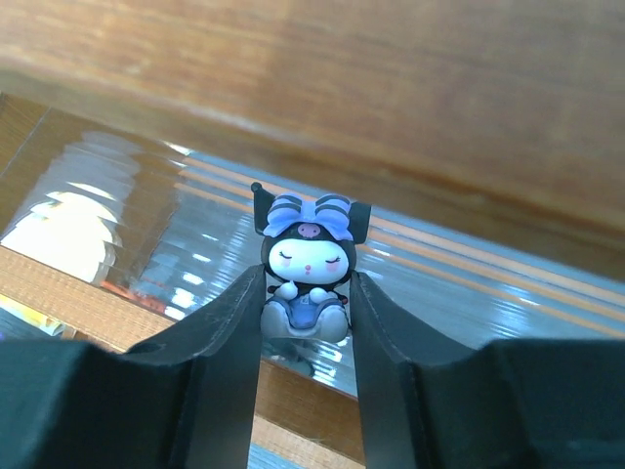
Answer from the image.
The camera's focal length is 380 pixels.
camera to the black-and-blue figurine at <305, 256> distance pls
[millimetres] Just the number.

133

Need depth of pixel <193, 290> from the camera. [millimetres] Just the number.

321

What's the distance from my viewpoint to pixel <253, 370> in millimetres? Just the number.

113

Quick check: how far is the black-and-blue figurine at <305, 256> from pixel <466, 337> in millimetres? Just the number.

203

